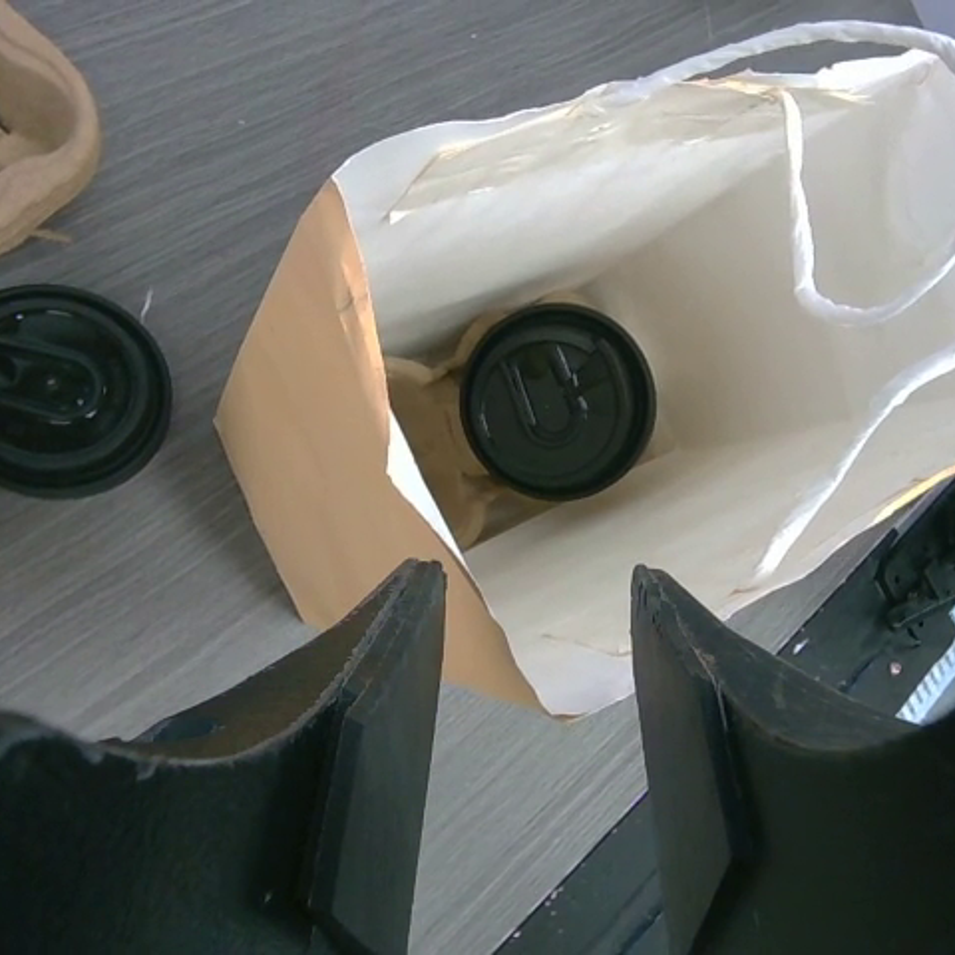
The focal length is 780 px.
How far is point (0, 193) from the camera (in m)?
0.299
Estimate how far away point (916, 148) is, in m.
0.256
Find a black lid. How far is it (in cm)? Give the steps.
Position in the image: (44, 379)
Edge pixels: (46, 287), (46, 496)
Span in pixels = 496 - 287 = 209 px
True span: about 8.7 cm
Depth = focal length * true span / span in pixels = 780 * 8.7 / 209 = 32.5 cm
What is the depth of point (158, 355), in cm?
34.2
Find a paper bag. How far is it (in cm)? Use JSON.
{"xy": [681, 199], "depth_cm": 31.1}
